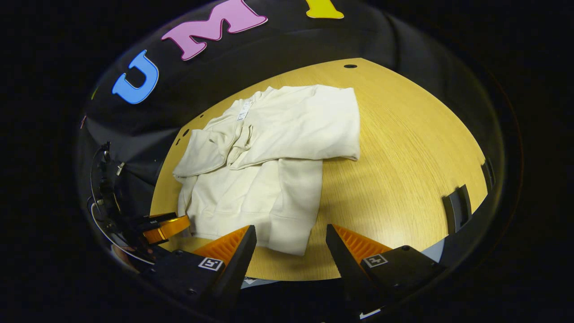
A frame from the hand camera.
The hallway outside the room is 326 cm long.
Is the spot at (294, 85) farther from the camera than the spot at (277, 228), or is it the other way around?
Answer: the spot at (294, 85)
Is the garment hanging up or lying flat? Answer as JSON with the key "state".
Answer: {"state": "lying flat"}
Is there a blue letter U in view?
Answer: Yes, at the upper left.
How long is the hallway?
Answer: The hallway is 326 cm long.
Tell me the distance from the viewpoint to the spot at (338, 96). Roughly is fine. Spell it out.
Answer: twenty-nine centimetres
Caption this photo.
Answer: A robot gripper's view of a cream garment lying on a wooden table.
I'd like the distance from the camera to the spot at (355, 82). Roughly is fine. Spell it out.
Answer: thirty-two centimetres
Where along the depth axis is the sweatshirt seen at (251, 197), counting from the camera? Roughly is fine. Spell it out.
Answer: twenty-two centimetres
